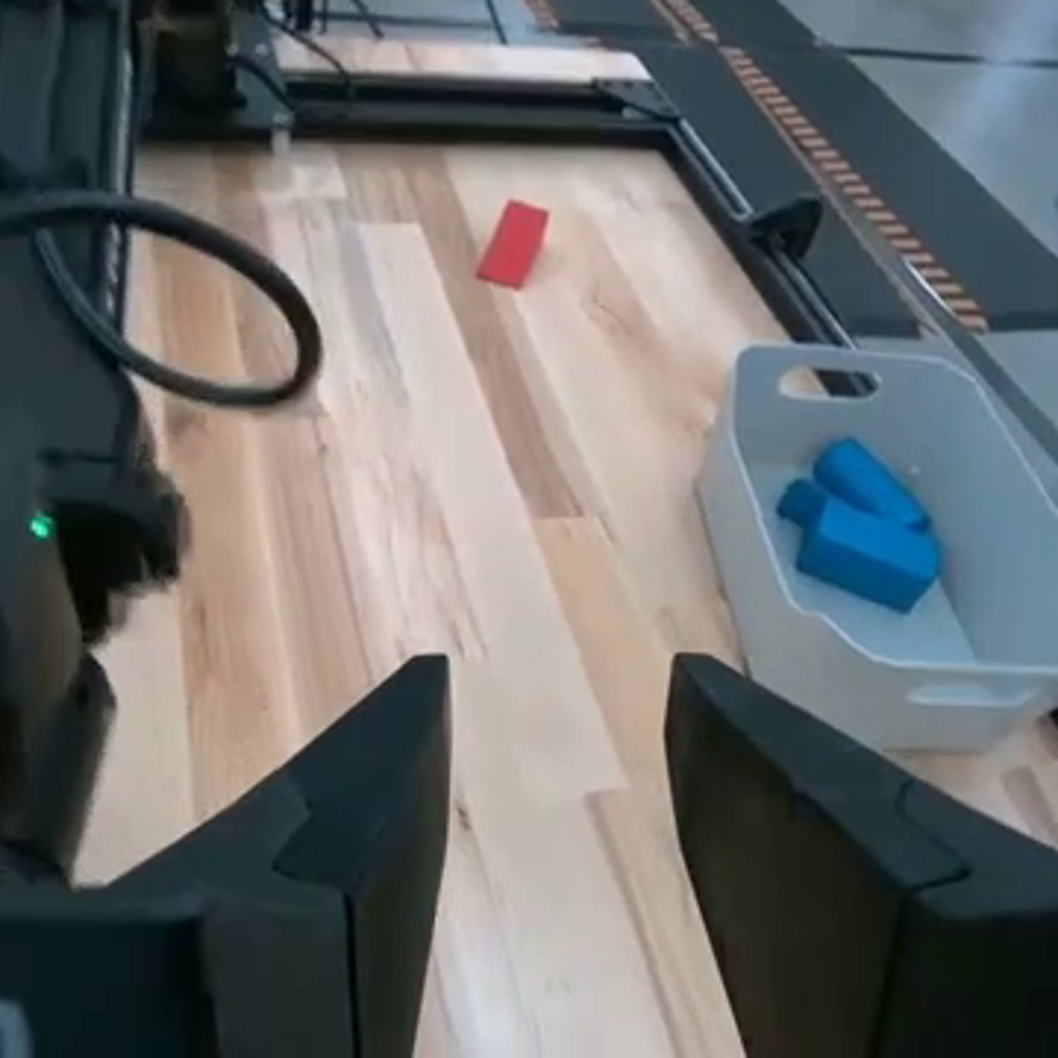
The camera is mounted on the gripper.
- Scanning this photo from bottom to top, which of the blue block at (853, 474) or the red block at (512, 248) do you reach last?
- The red block
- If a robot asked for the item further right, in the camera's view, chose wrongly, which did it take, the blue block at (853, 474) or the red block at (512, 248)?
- The red block
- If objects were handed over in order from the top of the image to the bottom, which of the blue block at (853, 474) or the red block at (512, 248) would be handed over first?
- The red block
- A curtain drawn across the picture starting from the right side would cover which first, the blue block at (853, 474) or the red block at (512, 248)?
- The blue block
